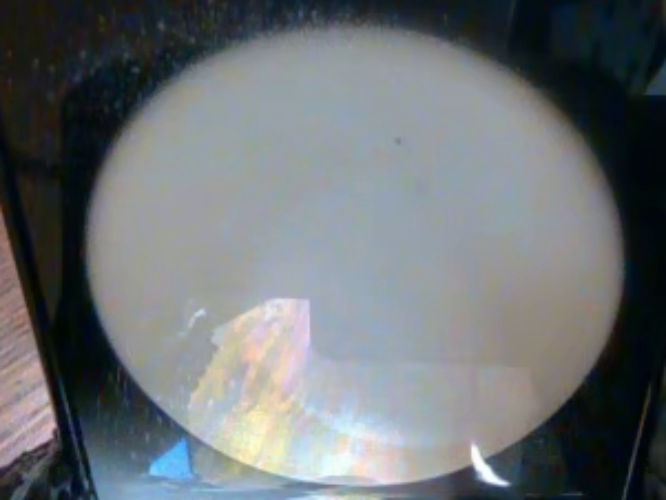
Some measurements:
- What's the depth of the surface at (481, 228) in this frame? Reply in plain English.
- Maybe 0.077 metres.
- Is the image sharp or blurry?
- Blurry and soft
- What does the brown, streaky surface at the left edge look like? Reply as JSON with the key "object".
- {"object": "wooden surface"}
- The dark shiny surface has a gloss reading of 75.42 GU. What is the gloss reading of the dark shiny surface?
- 75.42 GU
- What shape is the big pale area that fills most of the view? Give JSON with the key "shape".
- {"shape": "oval"}
